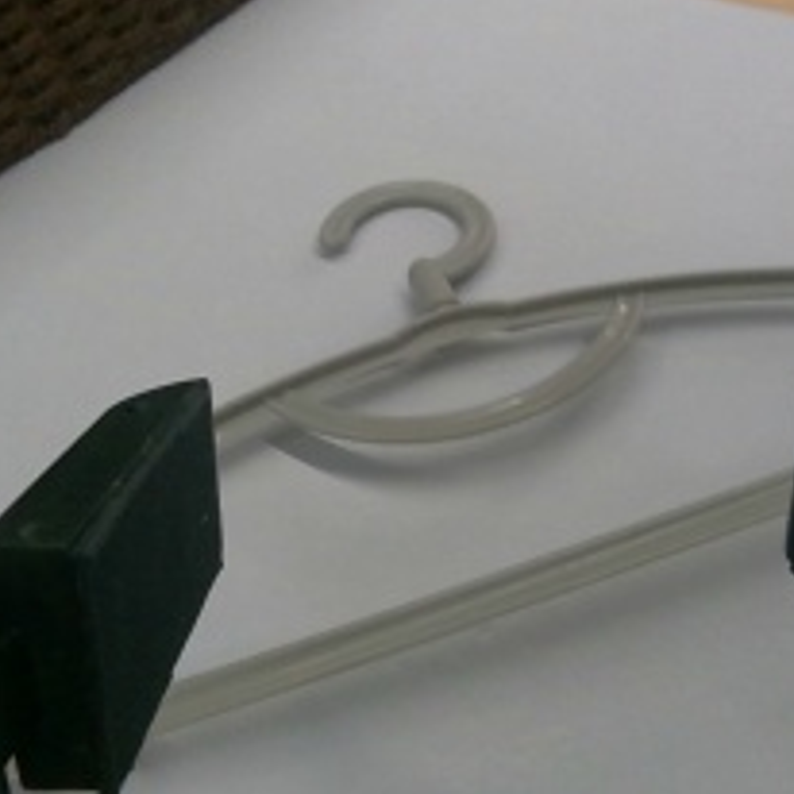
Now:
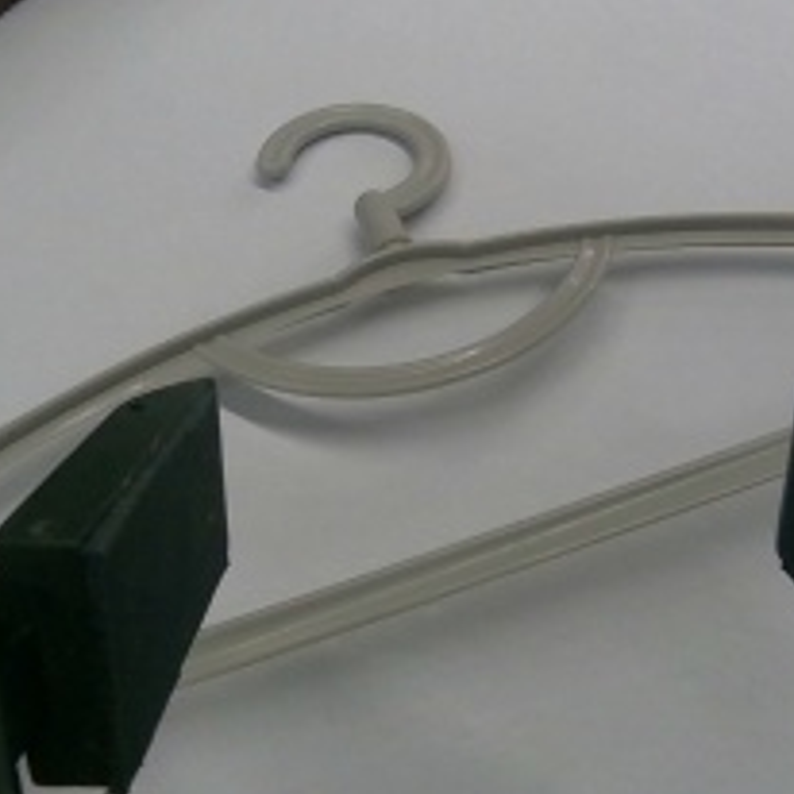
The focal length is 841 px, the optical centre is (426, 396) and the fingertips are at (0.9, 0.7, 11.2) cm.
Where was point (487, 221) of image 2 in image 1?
[530, 283]
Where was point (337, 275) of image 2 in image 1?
[392, 334]
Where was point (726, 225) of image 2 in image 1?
[753, 279]
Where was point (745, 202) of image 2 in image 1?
[772, 257]
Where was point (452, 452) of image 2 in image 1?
[499, 493]
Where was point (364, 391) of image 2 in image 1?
[416, 437]
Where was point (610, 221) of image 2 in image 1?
[642, 279]
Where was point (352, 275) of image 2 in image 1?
[406, 334]
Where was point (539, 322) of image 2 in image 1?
[577, 372]
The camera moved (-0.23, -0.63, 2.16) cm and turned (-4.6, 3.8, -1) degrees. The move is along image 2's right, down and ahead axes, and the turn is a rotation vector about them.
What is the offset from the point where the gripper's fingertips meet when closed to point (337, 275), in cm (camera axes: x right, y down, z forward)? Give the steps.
Match in image 1: (392, 334)
Lens distortion: small, but the parallax is too slight for a reliable depth
Depth ≈ 24.8 cm
Right of the camera = (x − centre x) × depth ÷ focal length = (337 − 426) × 24.8 ÷ 841 = -2.6 cm
Down from the camera = (y − centre y) × depth ÷ focal length = (275 − 396) × 24.8 ÷ 841 = -3.6 cm
From the fingertips = (right, down, depth) − fingertips = (-2.6, -3.6, 24.8) − (0.9, 0.7, 11.2) = (-3.5, -4.3, 13.6) cm
Between the fingers? no
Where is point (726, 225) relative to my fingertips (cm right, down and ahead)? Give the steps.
Match in image 1: (753, 279)
Lens distortion: small
Corrected for the turn = (753, 279) rotated by (4.6, -3.8, 1) degrees = (697, 218)
Parallax in x = 697 − 726 = -29 px
Pixels from centre = 697 − 426 = 271 px
Depth = (focal length × move right − pixels from centre × move ahead) ÷ parallax = (841 × (-0.23) − 271 × 2.16) ÷ (-29) = (-193.43 − 585.36) ÷ (-29) = -778.79 ÷ (-29) = 26.9 cm
Right of the camera = (x − centre x) × depth ÷ focal length = (726 − 426) × 26.9 ÷ 841 = 9.6 cm
Down from the camera = (y − centre y) × depth ÷ focal length = (225 − 396) × 26.9 ÷ 841 = -5.5 cm
From the fingertips = (right, down, depth) − fingertips = (9.6, -5.5, 26.9) − (0.9, 0.7, 11.2) = (8.7, -6.2, 15.7) cm
Between the fingers? no
